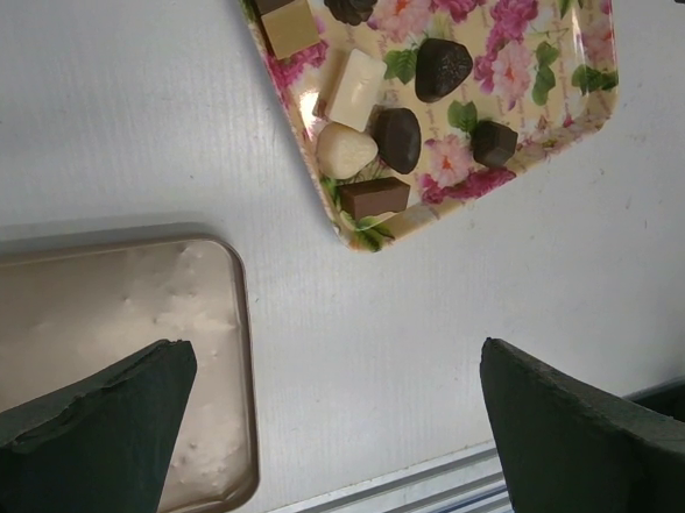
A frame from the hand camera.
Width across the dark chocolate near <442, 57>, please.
About 1.2 in, judging by the image.
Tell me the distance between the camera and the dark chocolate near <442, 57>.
Depth: 10.6 in.
